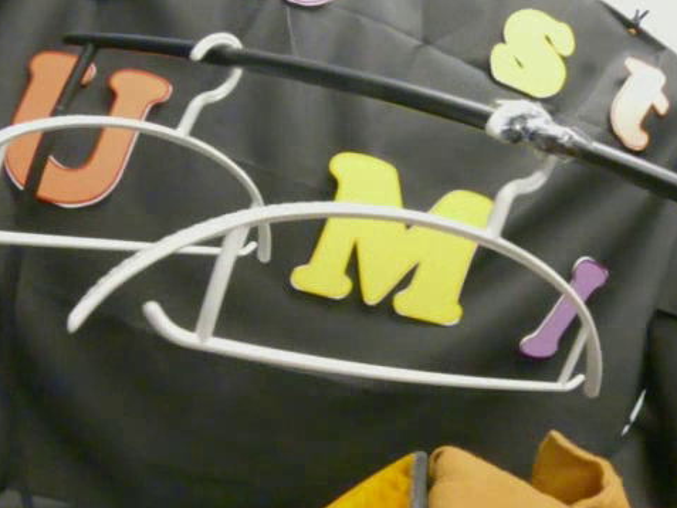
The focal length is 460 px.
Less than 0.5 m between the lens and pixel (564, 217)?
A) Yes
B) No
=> B
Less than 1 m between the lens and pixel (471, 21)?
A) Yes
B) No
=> A
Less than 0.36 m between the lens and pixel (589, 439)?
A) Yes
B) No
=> B
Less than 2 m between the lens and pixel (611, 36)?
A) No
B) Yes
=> B
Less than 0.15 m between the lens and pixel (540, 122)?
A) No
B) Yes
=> A
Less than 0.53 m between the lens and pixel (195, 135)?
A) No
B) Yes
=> A
